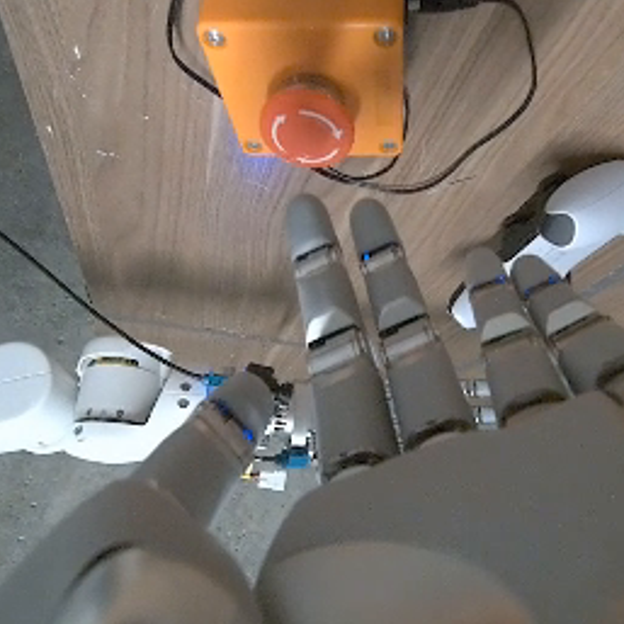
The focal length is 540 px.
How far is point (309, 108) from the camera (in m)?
0.212
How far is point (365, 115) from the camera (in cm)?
24.0
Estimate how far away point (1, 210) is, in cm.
86.9
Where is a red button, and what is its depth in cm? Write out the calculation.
Position in the image: (304, 120)
Endpoints: (263, 126), (353, 126)
Apparent span = 353 - 263 = 90 px
True span ≈ 3.7 cm
Distance = focal length · true span / apparent span = 540 · 3.7 / 90 = 22.2 cm
